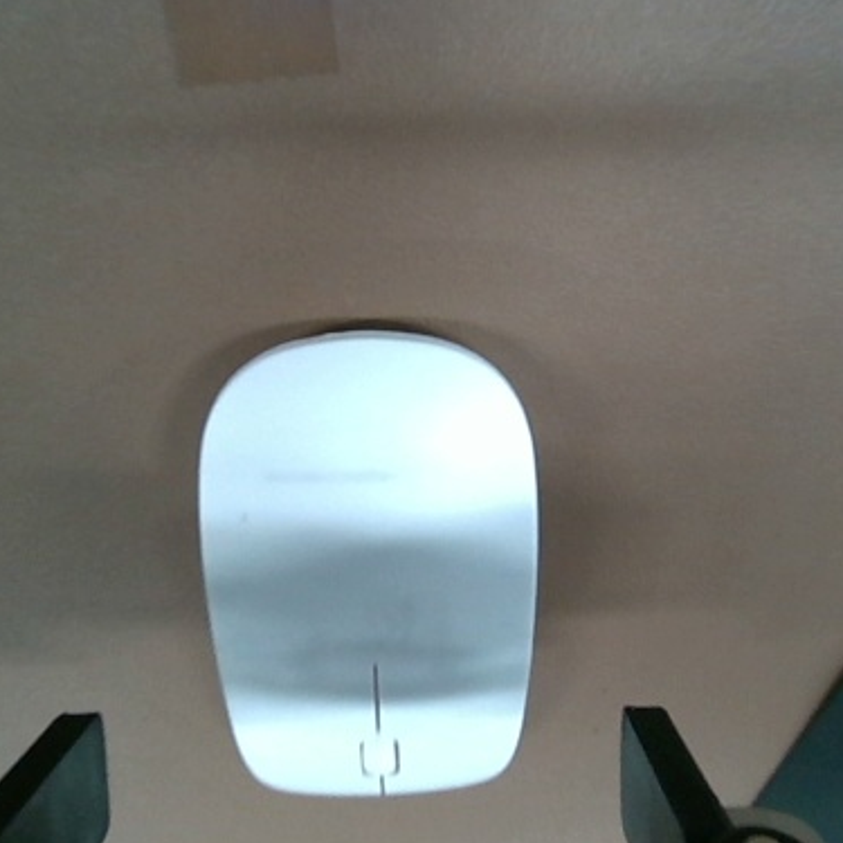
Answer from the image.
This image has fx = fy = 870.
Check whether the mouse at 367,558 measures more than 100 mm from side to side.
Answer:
no
